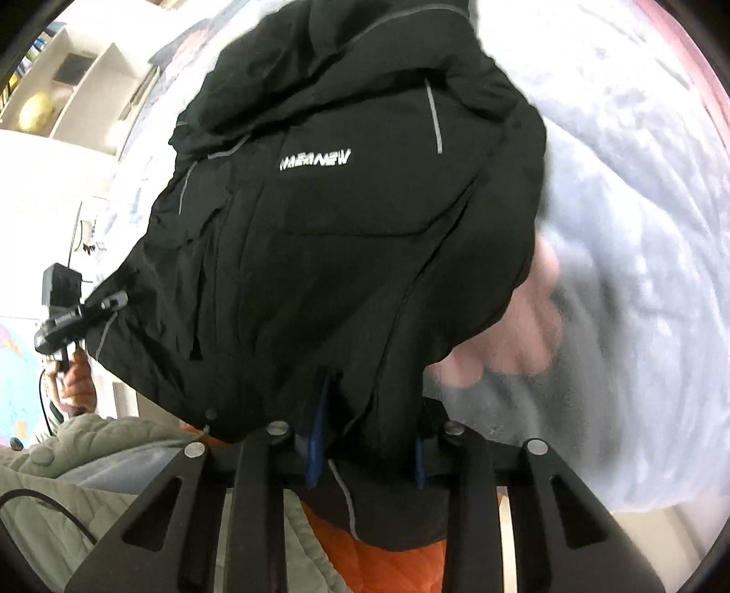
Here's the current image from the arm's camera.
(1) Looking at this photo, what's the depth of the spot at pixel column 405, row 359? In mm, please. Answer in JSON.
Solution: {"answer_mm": 110}
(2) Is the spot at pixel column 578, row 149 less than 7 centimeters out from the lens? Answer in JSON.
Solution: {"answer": false}
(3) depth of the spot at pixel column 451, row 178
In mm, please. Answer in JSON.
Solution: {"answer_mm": 148}
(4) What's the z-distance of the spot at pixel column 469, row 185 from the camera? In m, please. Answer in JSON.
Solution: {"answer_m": 0.143}
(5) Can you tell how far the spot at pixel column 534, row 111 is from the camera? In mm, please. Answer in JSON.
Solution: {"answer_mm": 133}
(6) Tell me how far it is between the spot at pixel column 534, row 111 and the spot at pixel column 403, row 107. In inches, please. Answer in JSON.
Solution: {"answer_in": 3.8}
